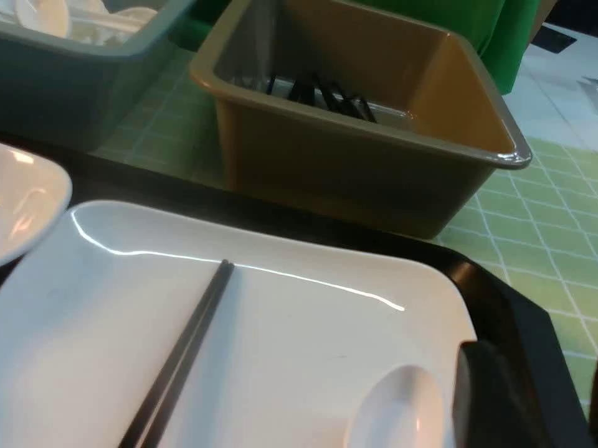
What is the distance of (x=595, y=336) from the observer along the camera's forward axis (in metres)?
0.371

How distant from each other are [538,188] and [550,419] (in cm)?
33.3

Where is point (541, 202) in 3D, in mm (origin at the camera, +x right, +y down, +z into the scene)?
(229, -20, 519)

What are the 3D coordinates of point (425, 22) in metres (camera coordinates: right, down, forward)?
(0.132, -0.211, 0.587)

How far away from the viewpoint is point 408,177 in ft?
1.234

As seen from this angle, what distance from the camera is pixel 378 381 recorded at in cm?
29.4

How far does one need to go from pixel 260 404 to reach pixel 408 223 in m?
0.193

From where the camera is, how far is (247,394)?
27.2 cm

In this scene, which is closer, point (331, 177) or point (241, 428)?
point (241, 428)

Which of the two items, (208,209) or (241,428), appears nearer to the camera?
(241,428)

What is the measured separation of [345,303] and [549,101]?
1.974ft

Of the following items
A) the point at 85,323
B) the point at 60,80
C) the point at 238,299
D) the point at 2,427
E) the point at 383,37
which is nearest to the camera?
the point at 2,427

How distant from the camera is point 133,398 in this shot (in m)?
0.259

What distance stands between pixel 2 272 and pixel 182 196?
0.122m

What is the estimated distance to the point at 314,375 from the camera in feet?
0.950

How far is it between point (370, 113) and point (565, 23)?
109.9cm

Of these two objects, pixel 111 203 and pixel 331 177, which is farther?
pixel 331 177

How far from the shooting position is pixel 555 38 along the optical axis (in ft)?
3.829

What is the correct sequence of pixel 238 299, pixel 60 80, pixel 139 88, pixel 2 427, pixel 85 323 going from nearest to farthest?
pixel 2 427 < pixel 85 323 < pixel 238 299 < pixel 60 80 < pixel 139 88

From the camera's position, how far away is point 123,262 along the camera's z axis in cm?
32.2

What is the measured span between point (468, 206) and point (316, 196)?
0.518ft

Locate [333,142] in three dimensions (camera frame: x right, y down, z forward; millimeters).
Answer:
(22, -52, 360)

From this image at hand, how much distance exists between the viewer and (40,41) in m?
0.341
